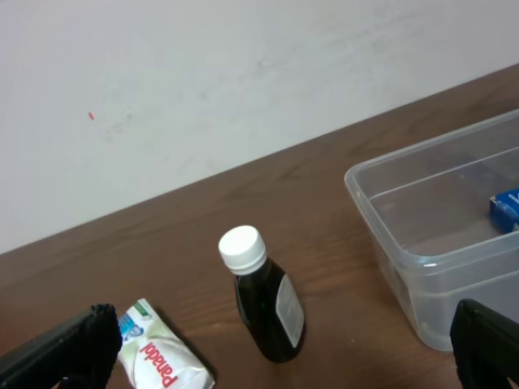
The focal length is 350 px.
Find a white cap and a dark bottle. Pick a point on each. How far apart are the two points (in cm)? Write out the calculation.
White cap: pixel (242, 244), depth ≈ 23.7 cm
Dark bottle: pixel (270, 309), depth ≈ 25.2 cm
Gap across the image ≈ 5.2 cm
Depth gap = 25.2 − 23.7 = 1.5 cm
Total distance = √(gap across the image² + depth gap²) = √(5.2² + 1.5²) = 5.4 cm
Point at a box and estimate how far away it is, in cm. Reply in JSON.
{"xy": [422, 189], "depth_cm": 31.8}
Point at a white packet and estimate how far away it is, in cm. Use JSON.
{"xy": [160, 362], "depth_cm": 27.6}
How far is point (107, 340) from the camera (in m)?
0.090
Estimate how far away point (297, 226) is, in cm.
42.6
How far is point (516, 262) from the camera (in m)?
0.202
